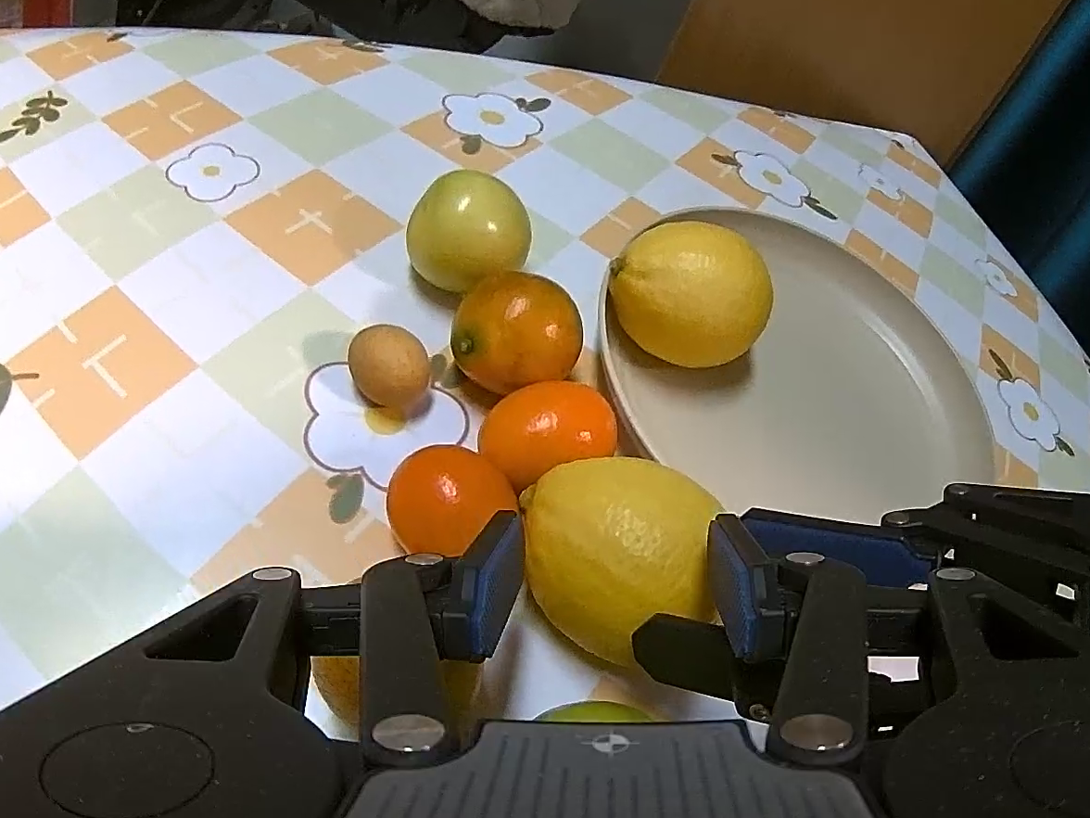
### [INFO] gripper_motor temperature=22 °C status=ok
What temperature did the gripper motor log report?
The log reported a gripper motor temperature of 22 °C.

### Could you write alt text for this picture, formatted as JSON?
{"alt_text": "A black gripper reaches toward colourful round produce beside a shallow dish on a patterned table."}

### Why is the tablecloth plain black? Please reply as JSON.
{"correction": "The tablecloth isn't plain black; it has a white, green and orange check pattern with flowers."}

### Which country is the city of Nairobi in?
Kenya

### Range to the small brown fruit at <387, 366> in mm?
210 mm.

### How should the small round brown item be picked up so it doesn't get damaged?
Grip it gently around its sides with light, even pressure, since it may be fragile.

